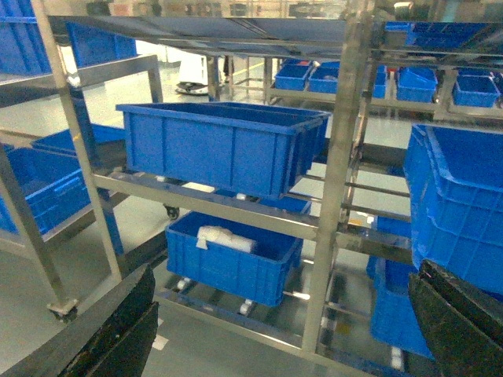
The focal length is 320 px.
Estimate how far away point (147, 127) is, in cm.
79.9
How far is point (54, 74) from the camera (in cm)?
73.5
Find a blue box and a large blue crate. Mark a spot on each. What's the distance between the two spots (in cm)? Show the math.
Blue box: at (255, 276), depth ≈ 96.9 cm
Large blue crate: at (231, 148), depth ≈ 72.7 cm
Gap in the image plane ≈ 35.9 cm
Depth gap = 96.9 - 72.7 = 24.2 cm
Total distance = sqrt(gap in the image plane^2 + depth gap^2) = sqrt(35.9^2 + 24.2^2) = 43.3 cm
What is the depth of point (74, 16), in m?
0.678
